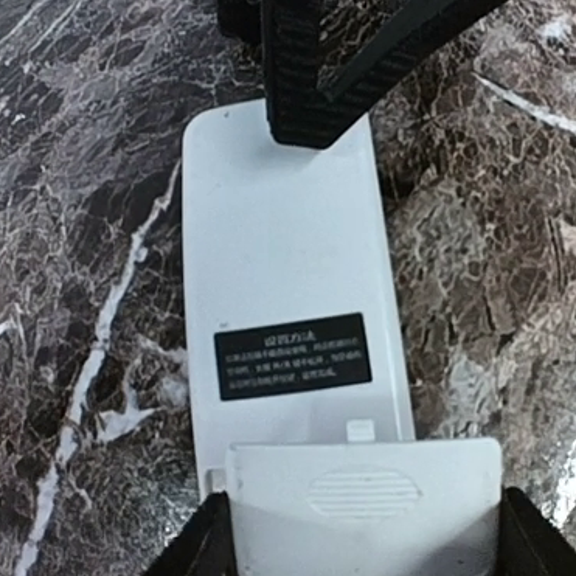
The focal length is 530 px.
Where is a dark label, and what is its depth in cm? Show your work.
Position in the image: (308, 356)
Edges: (218, 368), (367, 347)
Apparent size = √((367 - 218)² + (368 - 347)²) = 150 px
Real size ≈ 3.7 cm
Distance = focal length × real size / apparent size = 530 × 3.7 / 150 = 13.1 cm
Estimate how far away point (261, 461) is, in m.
0.087
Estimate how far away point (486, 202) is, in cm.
15.2
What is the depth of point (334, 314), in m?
0.126
